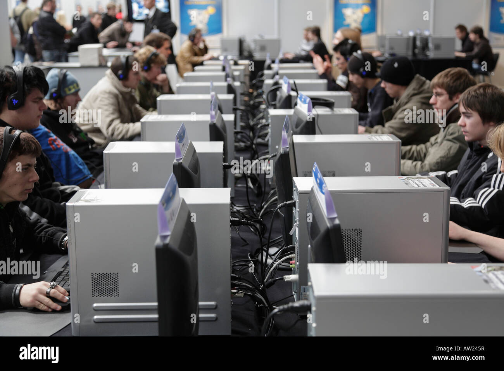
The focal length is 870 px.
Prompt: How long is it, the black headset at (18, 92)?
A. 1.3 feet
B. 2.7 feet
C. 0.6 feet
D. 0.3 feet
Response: C

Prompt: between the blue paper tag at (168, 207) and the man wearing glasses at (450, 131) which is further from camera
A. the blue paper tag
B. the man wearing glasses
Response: B

